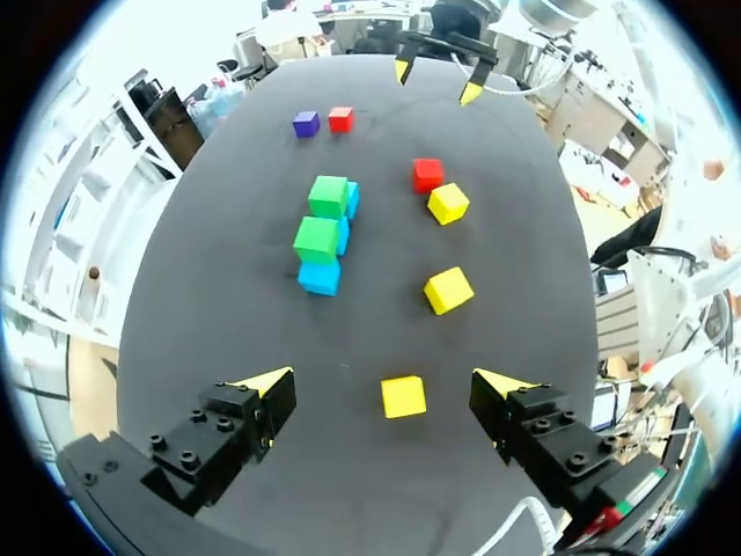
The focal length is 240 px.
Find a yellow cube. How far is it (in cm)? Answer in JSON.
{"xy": [448, 290], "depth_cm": 20.9}
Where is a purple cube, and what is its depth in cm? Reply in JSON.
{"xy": [307, 121], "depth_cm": 29.1}
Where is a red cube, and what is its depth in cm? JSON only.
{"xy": [428, 174], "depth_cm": 25.4}
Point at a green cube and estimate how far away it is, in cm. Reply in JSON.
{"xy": [315, 243], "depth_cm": 18.9}
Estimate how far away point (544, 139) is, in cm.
34.1
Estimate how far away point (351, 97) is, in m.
0.360
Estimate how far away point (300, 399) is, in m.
0.204
